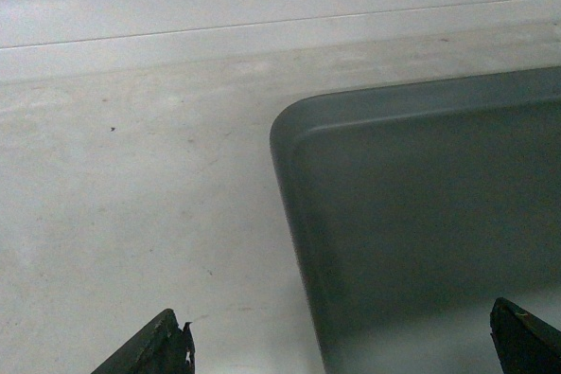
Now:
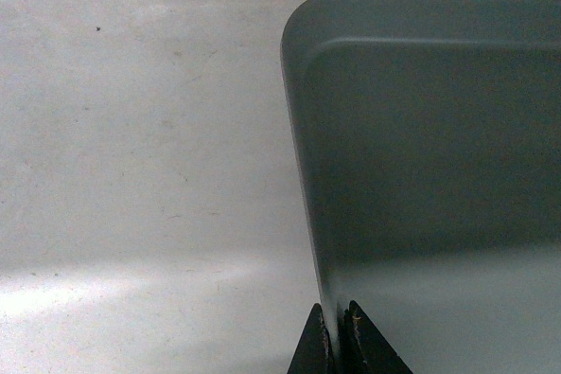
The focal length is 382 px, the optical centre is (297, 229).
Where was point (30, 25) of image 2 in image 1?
[45, 136]
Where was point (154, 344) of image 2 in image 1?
out of view
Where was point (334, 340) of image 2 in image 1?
on the gripper
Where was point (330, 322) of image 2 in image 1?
on the gripper
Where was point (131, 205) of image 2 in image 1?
[153, 310]
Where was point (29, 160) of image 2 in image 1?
[45, 272]
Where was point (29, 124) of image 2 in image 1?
[46, 233]
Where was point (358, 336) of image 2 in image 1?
on the gripper
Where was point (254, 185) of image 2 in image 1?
[287, 269]
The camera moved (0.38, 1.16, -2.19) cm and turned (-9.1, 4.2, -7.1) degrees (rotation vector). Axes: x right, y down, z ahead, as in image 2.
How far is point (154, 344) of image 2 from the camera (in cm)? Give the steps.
Same point in image 1: out of view, so can't triangulate
Estimated depth ≈ 15.3 cm
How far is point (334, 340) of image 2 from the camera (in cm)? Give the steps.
Same point in image 1: it moves with the camera, so can't triangulate
Estimated depth ≈ 9.0 cm
